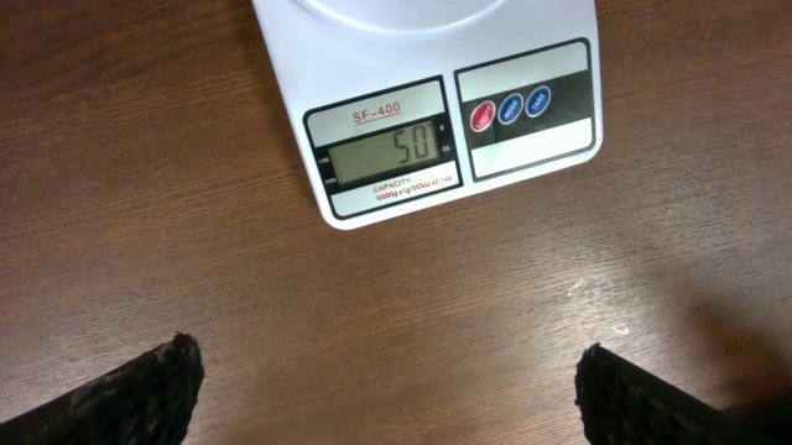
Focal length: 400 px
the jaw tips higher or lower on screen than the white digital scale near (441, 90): lower
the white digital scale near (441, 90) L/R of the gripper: right
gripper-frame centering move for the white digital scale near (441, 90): right: 21 mm / up: 45 mm
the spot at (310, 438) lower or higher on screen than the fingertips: lower
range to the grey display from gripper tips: 124 mm
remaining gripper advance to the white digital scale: 128 mm
